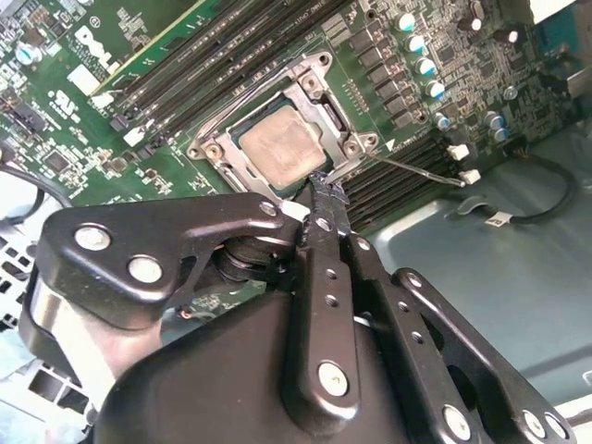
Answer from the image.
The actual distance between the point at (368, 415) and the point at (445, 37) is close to 19.9 centimeters.
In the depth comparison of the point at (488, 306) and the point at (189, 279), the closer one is the point at (189, 279).
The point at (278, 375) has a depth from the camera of 6.6 centimeters.
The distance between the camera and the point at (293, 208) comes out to 13.1 centimeters.
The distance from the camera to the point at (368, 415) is 6.6 centimeters.
